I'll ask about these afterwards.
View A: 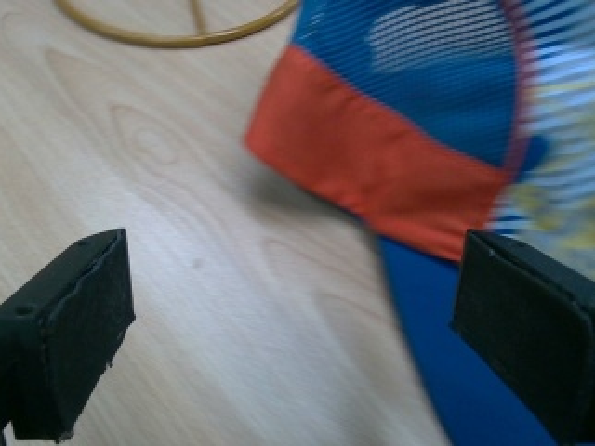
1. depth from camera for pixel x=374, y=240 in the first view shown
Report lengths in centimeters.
Estimated at 15.9 centimeters.
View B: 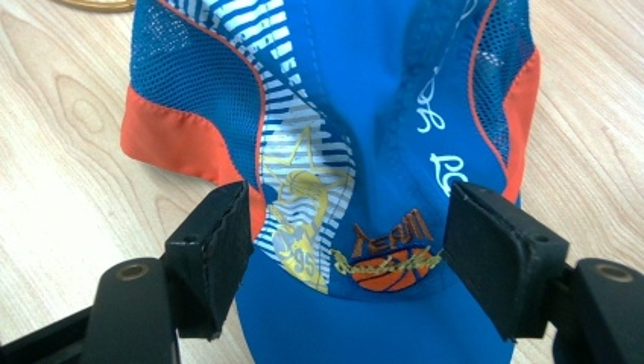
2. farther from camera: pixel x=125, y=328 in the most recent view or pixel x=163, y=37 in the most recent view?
My answer is pixel x=163, y=37 in the most recent view.
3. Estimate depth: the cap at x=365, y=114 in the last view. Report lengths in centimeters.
Around 8.5 centimeters.
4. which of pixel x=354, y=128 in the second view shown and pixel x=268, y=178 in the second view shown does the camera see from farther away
Pixel x=268, y=178 in the second view shown sits farther back.
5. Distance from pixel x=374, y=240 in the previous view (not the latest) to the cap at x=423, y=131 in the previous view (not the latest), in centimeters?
They're about 4.5 centimeters apart.
